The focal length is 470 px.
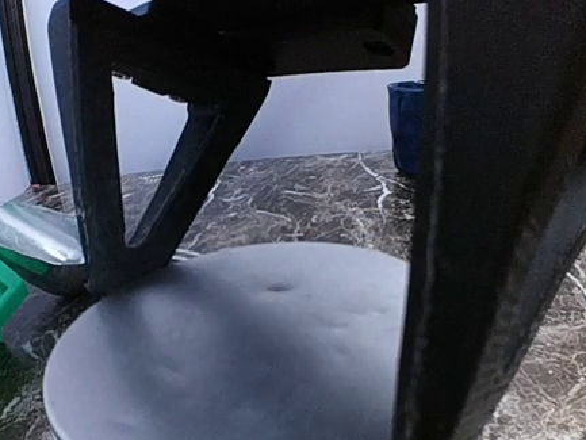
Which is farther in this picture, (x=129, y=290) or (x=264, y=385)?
(x=129, y=290)

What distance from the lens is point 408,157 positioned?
432mm

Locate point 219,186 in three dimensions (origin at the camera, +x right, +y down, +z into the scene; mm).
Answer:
(-74, -35, 470)

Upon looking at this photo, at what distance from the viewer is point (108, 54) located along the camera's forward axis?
101 millimetres

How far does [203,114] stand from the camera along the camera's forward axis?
0.134m

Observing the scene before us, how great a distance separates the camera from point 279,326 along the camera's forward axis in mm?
85

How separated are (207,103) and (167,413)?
0.297 ft

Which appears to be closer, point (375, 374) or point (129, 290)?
point (375, 374)

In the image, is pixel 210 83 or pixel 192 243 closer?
pixel 210 83

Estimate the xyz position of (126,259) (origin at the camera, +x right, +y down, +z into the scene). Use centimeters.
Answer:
(-4.2, 0.9, 11.2)

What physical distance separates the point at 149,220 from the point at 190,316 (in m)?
0.038

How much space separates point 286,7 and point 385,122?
0.506 metres

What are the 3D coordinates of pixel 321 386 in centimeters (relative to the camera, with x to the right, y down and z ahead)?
(0.4, 2.5, 6.7)

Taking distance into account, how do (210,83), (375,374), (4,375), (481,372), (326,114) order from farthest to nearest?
(326,114), (4,375), (210,83), (375,374), (481,372)

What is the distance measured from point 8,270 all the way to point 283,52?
20.2 centimetres

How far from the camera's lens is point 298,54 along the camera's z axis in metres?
0.119

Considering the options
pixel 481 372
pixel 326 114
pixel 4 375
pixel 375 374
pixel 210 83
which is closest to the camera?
pixel 481 372

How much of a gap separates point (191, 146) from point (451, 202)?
0.330ft

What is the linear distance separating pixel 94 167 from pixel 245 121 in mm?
50

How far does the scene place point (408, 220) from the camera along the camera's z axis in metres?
0.336

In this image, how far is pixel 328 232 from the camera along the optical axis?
331mm

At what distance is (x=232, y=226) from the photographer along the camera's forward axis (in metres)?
0.359

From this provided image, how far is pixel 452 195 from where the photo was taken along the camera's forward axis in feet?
0.134
